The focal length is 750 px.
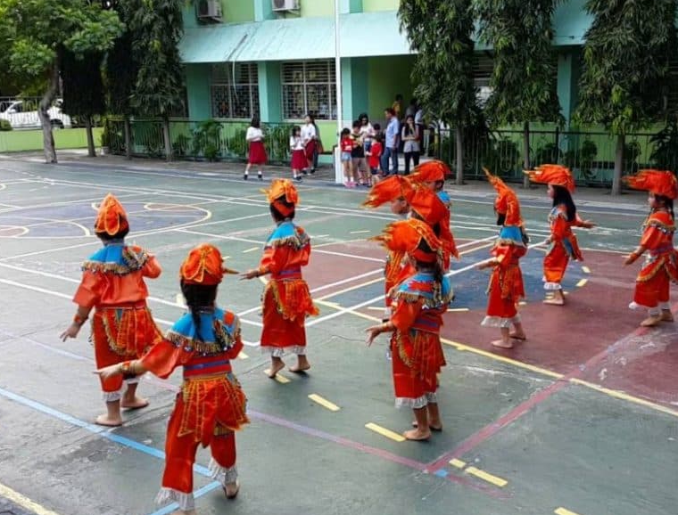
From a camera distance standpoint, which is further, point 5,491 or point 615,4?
point 615,4

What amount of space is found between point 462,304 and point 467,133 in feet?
37.2

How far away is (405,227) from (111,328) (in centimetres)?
240

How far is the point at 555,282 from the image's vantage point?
880 centimetres

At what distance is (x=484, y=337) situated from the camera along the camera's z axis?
778 centimetres

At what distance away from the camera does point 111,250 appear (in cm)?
583

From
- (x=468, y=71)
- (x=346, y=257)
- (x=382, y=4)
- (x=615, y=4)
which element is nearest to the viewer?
(x=346, y=257)

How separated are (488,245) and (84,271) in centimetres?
767

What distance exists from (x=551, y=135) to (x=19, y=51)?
56.4 feet

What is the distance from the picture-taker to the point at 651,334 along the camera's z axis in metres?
7.74

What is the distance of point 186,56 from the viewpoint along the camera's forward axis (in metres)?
26.1

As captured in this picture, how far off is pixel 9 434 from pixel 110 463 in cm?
109

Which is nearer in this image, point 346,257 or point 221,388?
point 221,388

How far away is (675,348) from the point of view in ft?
23.9

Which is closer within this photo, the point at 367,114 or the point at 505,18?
the point at 505,18

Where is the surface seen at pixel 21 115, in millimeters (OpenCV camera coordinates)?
(-15049, -6752, 35661)

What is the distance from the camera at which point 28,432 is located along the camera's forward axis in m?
5.85

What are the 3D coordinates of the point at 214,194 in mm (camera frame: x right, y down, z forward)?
(-3121, -1577, 18863)

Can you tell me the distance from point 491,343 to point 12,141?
31.6m

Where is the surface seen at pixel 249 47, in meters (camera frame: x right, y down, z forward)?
(-2.89, -6.77, 24.25)

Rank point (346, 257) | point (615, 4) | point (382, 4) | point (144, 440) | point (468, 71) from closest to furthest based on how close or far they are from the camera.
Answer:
point (144, 440) < point (346, 257) < point (615, 4) < point (468, 71) < point (382, 4)

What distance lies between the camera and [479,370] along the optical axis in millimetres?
6880

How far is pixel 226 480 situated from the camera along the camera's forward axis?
4.73 meters
